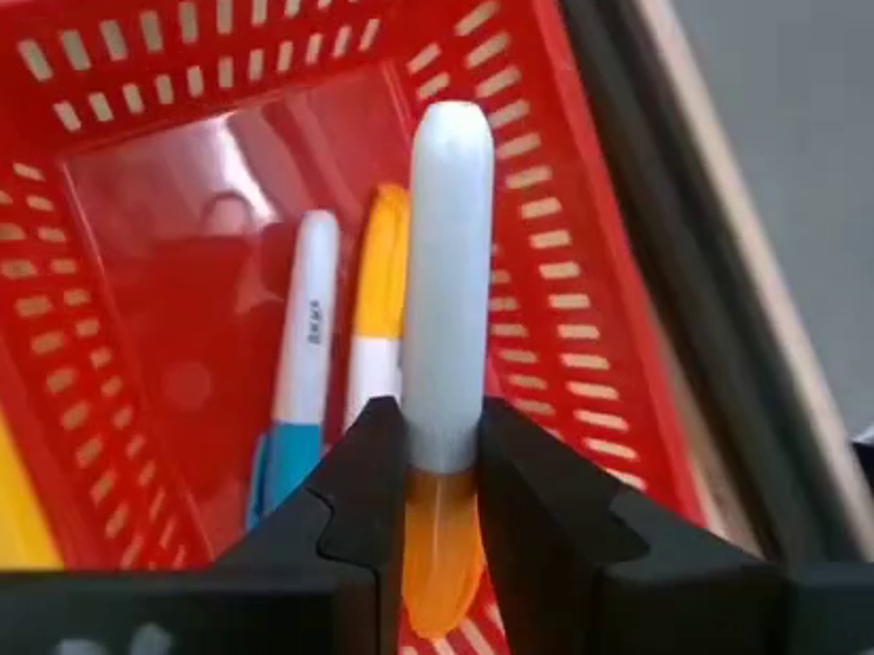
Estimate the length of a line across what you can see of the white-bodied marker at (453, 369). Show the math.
Actual span ≈ 1.2 cm
Endpoints: (402, 368), (485, 370)
Span in pixels = √((485 - 402)² + (370 - 368)²) = 83 px
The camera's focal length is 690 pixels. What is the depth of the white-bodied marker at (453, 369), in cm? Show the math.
Distance = focal length × actual span / span in pixels = 690 × 1.2 / 83 = 10.0 cm
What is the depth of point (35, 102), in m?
0.135
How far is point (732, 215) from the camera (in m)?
0.190
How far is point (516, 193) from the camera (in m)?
0.153
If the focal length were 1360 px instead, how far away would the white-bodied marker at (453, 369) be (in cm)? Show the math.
Distance = focal length × actual span / span in pixels = 1360 × 1.2 / 83 = 19.7 cm
